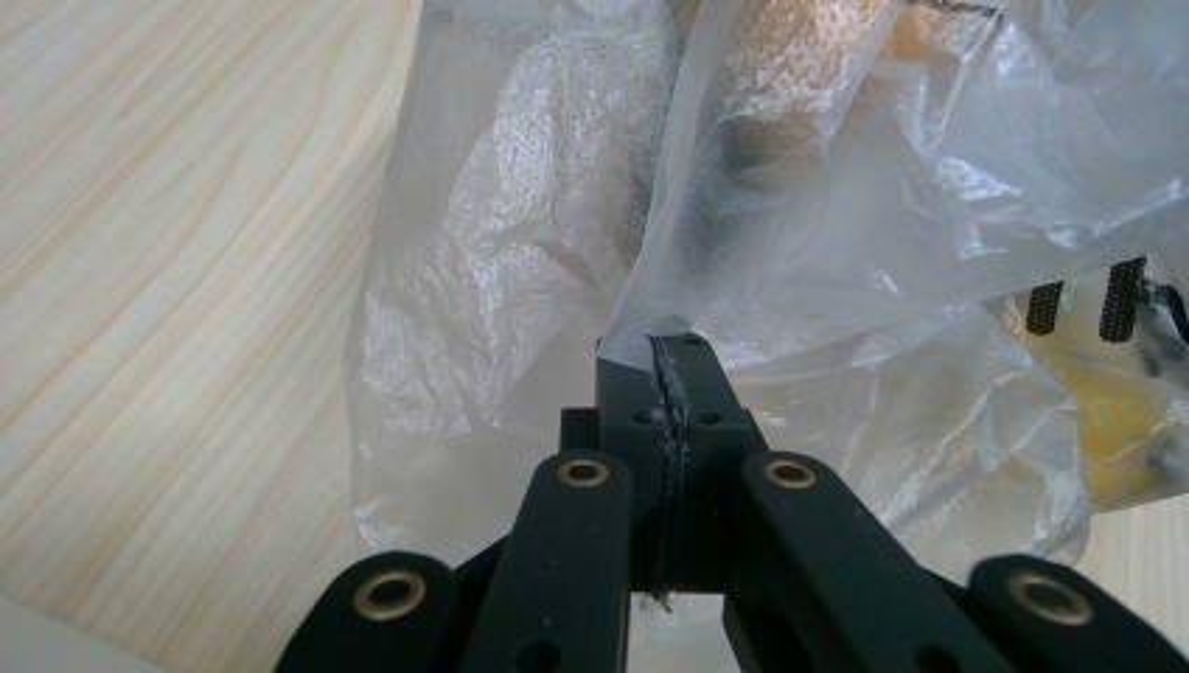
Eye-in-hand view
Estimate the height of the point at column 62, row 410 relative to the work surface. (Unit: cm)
0.0
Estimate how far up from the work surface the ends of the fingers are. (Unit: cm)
9.2
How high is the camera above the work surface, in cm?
19.7
